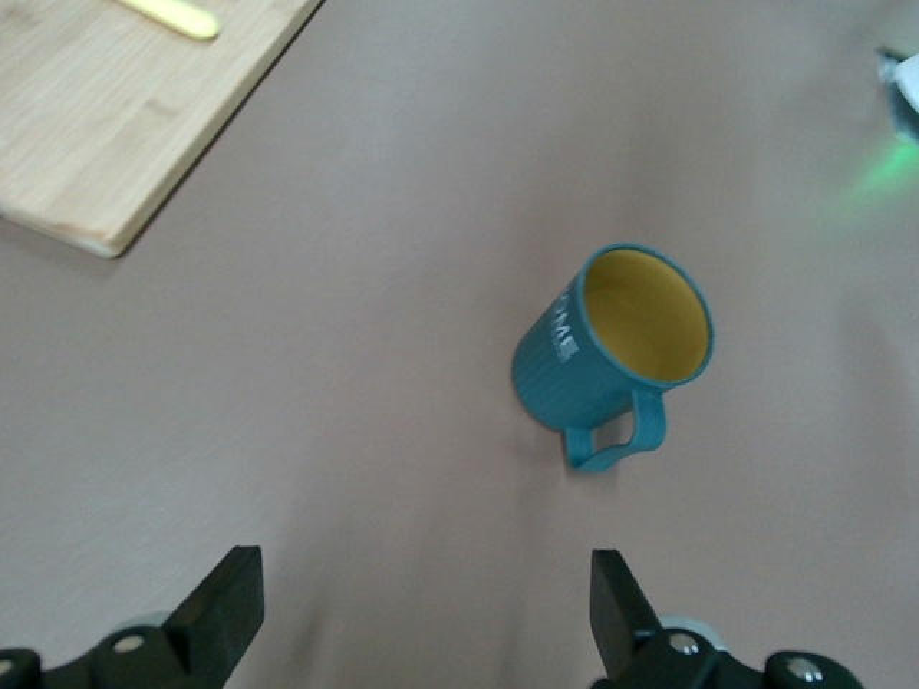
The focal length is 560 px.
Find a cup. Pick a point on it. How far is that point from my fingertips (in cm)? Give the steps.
Where the fingertips would meet: at (429, 560), depth ≈ 16.4 cm
Cup: at (626, 336), depth ≈ 33.4 cm
Ahead = object depth - fingertip depth = 33.4 - 16.4 = 17.0 cm
Right of the fingertips ≈ 10.8 cm
Down from the fingertips ≈ -7.1 cm
Total distance = sqrt(ahead^2 + right^2 + down^2) = sqrt(17.0^2 + 10.8^2 + (-7.1)^2) = 21.4 cm
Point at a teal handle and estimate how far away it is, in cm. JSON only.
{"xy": [585, 458], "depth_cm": 33.1}
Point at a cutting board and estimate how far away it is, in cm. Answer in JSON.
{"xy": [112, 104], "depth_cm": 32.7}
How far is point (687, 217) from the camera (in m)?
0.478
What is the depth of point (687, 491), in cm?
36.0
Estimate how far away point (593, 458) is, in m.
0.320
